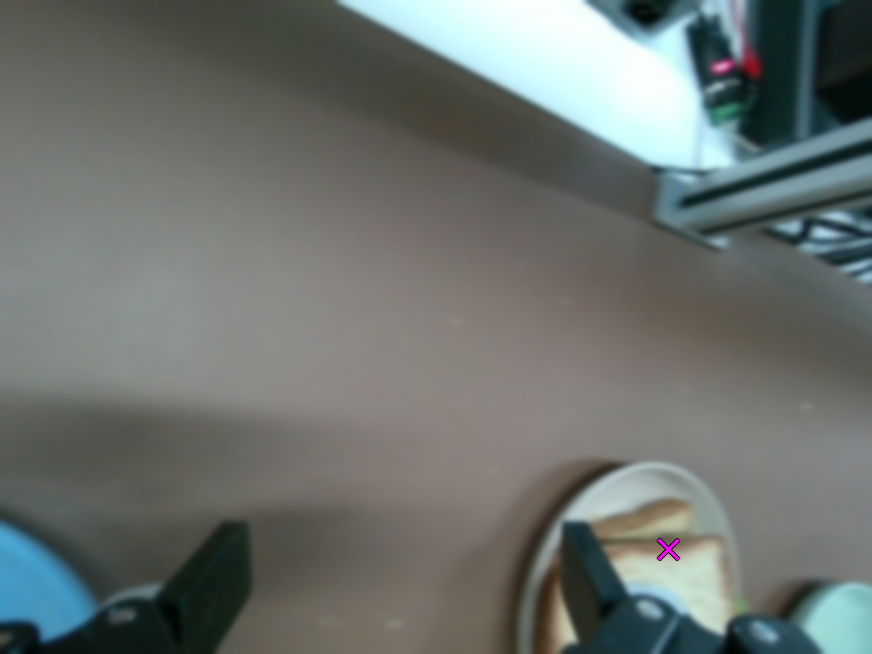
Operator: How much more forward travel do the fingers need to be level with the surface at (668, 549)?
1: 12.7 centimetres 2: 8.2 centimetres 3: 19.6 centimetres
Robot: 3: 19.6 centimetres
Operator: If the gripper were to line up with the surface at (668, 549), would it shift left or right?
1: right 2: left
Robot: 1: right
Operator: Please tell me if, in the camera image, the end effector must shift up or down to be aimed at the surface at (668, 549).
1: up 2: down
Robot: 2: down
